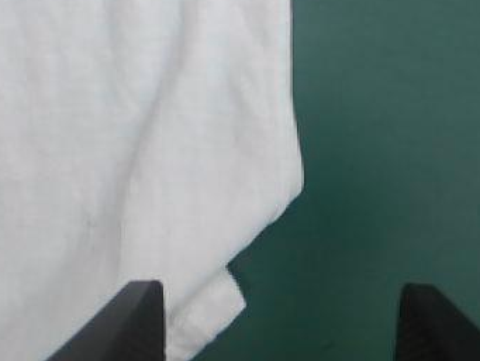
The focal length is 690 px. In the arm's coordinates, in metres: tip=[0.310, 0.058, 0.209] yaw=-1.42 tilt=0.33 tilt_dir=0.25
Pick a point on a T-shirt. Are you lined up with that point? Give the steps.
T-shirt: at (35, 99)
Spot straight below the gripper: (287, 226)
Offset right in the image ≈ -0.090 m
Offset up in the image ≈ 0.044 m
Image right, in the arm's axes = (cos(yaw), sin(yaw)) = (cos(-1.42), sin(-1.42)) = (0.150, -0.989)
Image up, in the arm's axes = (-sin(yaw), cos(yaw)) = (0.989, 0.150)
Move = offset right × image right + offset up × image up = -0.090 × (0.150, -0.989) + 0.044 × (0.989, 0.150) = (0.030, 0.096) m
New position = tip + move = (0.310, 0.058) + (0.030, 0.096) = (0.340, 0.154) m
Distance to move = √(0.030² + 0.096²) = 0.101 m
Lined up (within 0.02 m)? 0.101 ≥ 0.02, so no
